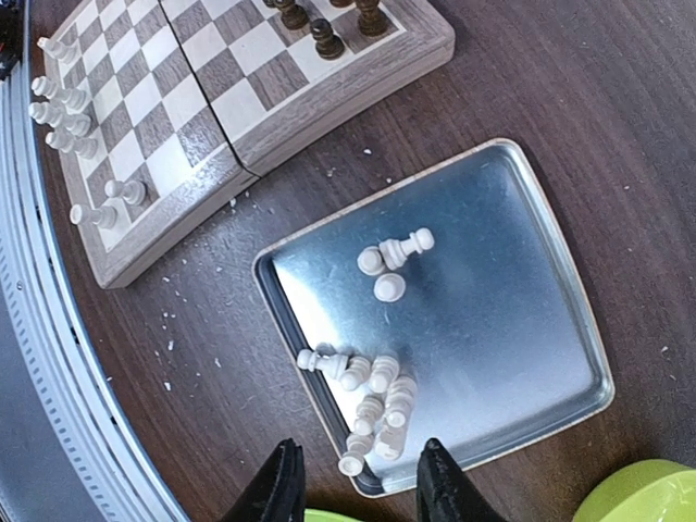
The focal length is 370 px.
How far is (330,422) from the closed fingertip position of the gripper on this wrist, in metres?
0.125

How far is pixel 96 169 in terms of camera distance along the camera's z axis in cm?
22.3

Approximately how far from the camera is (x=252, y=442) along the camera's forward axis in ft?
0.744

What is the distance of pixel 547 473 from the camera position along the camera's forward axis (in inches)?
7.45

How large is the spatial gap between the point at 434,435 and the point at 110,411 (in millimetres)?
272

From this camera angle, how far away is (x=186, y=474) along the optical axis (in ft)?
0.786

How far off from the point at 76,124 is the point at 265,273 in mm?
193

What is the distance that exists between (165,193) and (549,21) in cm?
27.4

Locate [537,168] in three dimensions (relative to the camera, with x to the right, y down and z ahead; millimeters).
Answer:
(107, -52, 192)

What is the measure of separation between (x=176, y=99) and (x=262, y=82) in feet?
0.207

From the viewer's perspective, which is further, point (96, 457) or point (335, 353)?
point (96, 457)

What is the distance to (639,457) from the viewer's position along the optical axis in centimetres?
17.5

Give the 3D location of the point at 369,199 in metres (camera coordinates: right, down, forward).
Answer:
(0.009, -0.032, 0.199)

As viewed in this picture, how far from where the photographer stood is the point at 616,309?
0.598 ft

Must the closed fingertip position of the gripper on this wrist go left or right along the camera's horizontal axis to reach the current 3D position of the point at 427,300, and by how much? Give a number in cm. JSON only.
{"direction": "right", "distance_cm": 4.0}

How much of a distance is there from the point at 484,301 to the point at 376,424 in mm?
95

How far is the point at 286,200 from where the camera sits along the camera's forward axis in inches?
8.65

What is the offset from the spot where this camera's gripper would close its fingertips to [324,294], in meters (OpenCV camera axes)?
(-0.018, -0.034, 0.122)

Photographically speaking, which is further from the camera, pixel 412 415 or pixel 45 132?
pixel 45 132

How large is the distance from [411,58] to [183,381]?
25.7 cm

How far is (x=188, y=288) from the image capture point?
23.4 centimetres

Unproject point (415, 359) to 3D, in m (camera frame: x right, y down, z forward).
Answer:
(0.036, 0.058, 0.205)

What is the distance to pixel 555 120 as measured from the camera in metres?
0.188

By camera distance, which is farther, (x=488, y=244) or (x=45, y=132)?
(x=45, y=132)

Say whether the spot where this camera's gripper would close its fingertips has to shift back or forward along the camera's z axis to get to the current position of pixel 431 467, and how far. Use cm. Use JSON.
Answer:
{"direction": "back", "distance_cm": 1.7}
